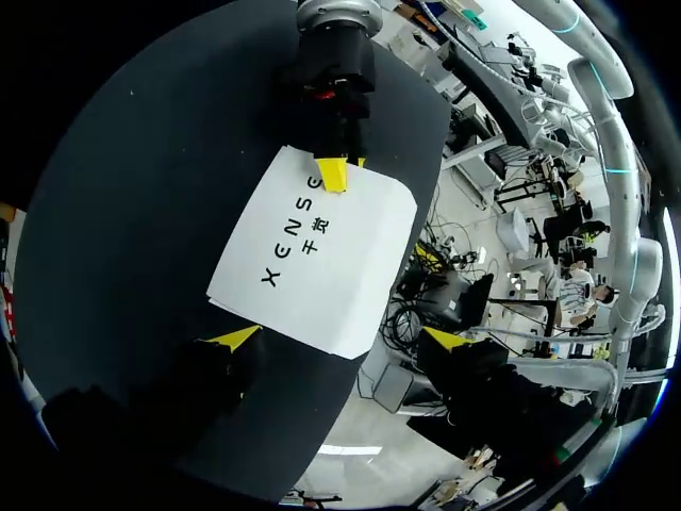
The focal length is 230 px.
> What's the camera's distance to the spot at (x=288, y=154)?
Roughly 240 millimeters from the viewpoint.
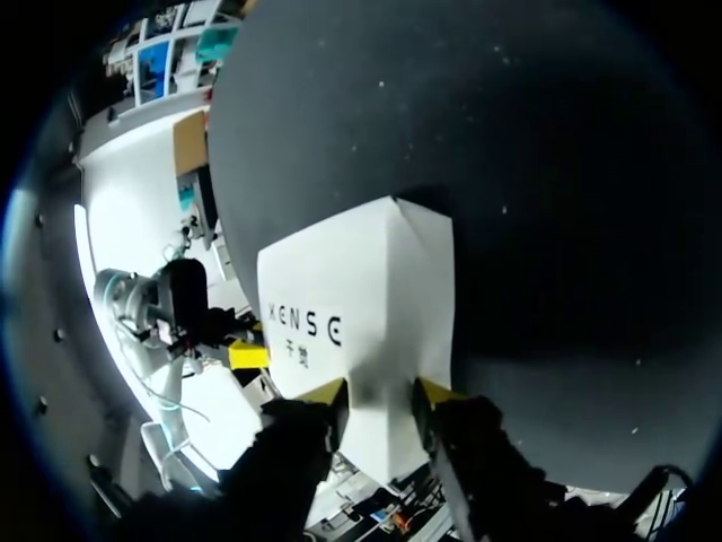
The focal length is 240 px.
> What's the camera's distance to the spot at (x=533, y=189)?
Roughly 75 millimeters from the viewpoint.
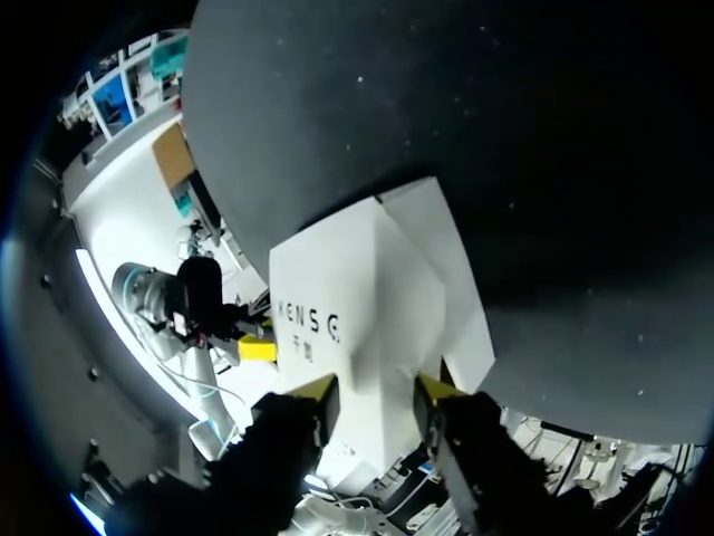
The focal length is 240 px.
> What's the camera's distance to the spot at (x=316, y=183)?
Roughly 175 millimeters from the viewpoint.
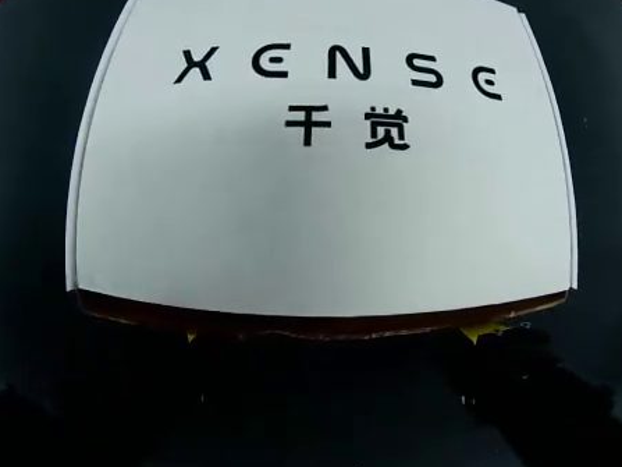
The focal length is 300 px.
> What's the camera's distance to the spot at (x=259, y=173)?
Roughly 80 millimeters from the viewpoint.
